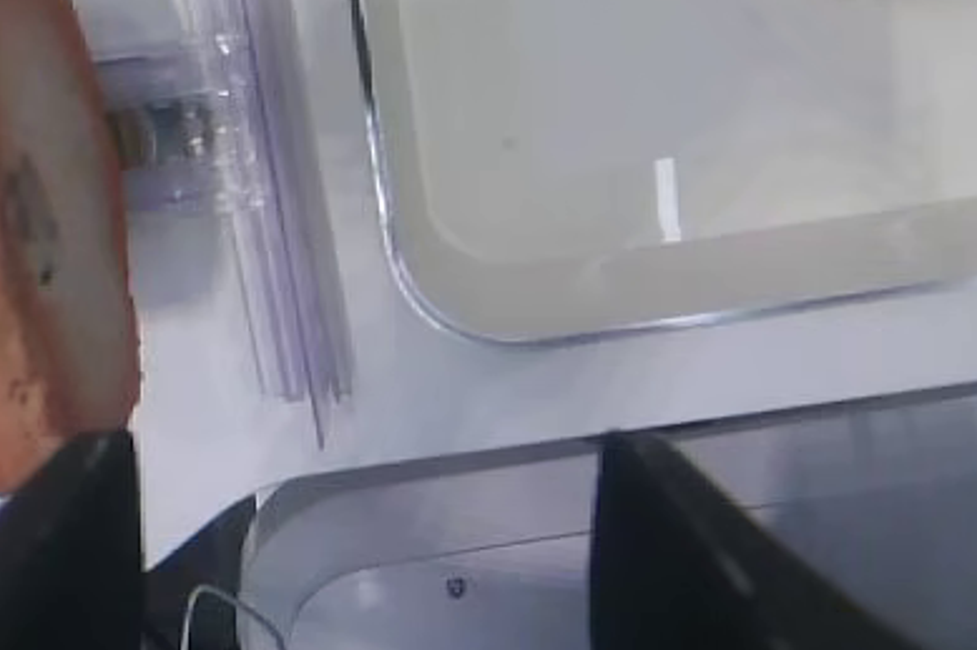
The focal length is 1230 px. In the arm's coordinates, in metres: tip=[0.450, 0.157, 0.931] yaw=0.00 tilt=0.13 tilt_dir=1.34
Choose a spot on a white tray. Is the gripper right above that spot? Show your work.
White tray: at (651, 119)
Spot straight below the gripper: (339, 158)
Error right in the picture ≈ 0.069 m
Error up in the picture ≈ 0.007 m
Picture right, in the arm's axes = (cos(yaw), sin(yaw)) = (cos(0.00), sin(0.00)) = (1.000, 0.000)
Picture up, in the arm's axes = (-sin(yaw), cos(yaw)) = (0.000, 1.000)
Move = error right × picture right + error up × picture up = 0.069 × (1.000, 0.000) + 0.007 × (0.000, 1.000) = (0.069, 0.007) m
Target = tip + move = (0.450, 0.157) + (0.069, 0.007) = (0.519, 0.164) m
Distance to move = √(0.069² + 0.007²) = 0.069 m
Lined up (within 0.02 m)? 0.069 ≥ 0.02, so no
